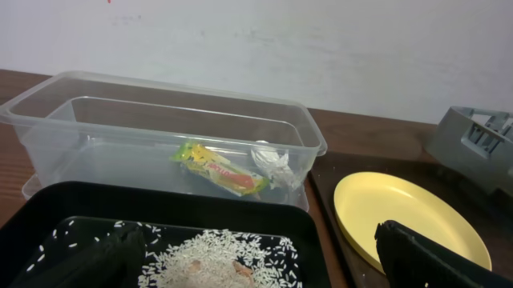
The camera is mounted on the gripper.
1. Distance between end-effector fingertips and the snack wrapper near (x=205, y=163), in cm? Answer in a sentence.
From the fingertips, the distance to the snack wrapper near (x=205, y=163) comes to 18.3 centimeters.
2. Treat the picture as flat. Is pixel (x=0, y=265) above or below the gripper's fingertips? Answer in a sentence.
In the picture, pixel (x=0, y=265) is below the gripper's fingertips.
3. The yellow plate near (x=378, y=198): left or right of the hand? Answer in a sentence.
With the gripper as reference, the yellow plate near (x=378, y=198) sits to the right.
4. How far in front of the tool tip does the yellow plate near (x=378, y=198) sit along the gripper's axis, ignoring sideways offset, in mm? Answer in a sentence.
Along where the gripper points, the separation between its tips and the yellow plate near (x=378, y=198) is 235 millimeters.
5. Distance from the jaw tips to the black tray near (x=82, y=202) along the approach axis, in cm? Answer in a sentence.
To be level with the black tray near (x=82, y=202), the gripper must still advance 13.7 centimeters.
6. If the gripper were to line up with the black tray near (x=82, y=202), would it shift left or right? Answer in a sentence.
To line up with the black tray near (x=82, y=202), the gripper must shift left.
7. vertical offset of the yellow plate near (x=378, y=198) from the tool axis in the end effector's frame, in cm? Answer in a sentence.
The up/down offset of the yellow plate near (x=378, y=198) from the tool axis, in the gripper's frame, is 16.6 centimeters down.
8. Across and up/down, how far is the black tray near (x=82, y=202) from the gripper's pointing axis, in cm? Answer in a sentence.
Aligning the claw with the black tray near (x=82, y=202) in gripper coordinates takes 17.7 centimeters to the left and 9.6 centimeters down.
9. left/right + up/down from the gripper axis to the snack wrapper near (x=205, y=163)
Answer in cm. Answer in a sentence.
To line the gripper up with the snack wrapper near (x=205, y=163) in its own frame, it should move 5.4 centimeters to the left and 6.5 centimeters down.
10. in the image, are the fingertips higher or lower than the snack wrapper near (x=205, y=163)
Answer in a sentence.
The fingertips are lower in the image.
